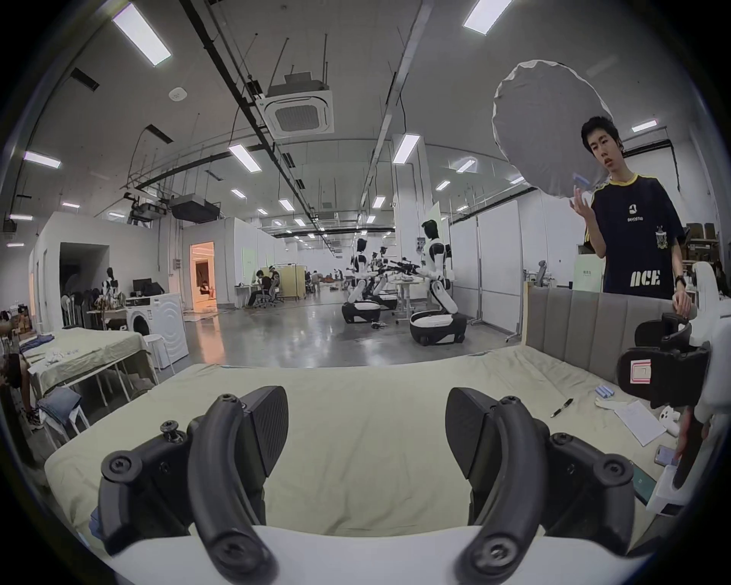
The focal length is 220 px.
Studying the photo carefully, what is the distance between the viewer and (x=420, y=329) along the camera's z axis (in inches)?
100.87

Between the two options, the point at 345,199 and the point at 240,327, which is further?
the point at 345,199

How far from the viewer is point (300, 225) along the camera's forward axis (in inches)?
315.75

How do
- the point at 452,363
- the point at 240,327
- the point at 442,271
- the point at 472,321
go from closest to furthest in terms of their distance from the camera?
the point at 452,363, the point at 442,271, the point at 472,321, the point at 240,327

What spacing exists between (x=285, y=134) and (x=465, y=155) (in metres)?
6.657

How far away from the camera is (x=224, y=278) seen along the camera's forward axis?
6.299m

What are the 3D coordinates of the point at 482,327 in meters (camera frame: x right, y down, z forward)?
(1.855, 0.537, 3.116)

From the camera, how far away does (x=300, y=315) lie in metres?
5.192

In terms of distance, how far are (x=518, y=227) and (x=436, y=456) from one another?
9.176ft

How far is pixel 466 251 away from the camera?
11.878ft

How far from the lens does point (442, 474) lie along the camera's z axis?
35.7cm

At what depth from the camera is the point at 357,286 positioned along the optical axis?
13.310ft

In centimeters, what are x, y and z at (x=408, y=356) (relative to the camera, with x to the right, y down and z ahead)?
(46.8, 69.5, 229.6)

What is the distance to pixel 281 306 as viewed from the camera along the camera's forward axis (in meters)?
6.650

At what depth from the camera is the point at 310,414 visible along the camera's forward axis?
63.2cm

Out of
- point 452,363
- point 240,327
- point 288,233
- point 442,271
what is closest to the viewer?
point 452,363

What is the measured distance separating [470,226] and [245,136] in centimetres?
519.7

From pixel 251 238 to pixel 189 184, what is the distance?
3.278 metres

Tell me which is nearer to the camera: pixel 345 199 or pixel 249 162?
pixel 249 162

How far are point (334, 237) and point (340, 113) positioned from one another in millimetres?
4568

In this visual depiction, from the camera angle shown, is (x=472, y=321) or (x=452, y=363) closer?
(x=452, y=363)

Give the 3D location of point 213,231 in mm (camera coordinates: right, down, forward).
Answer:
(-5263, -2134, 6060)

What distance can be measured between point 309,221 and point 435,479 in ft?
28.975
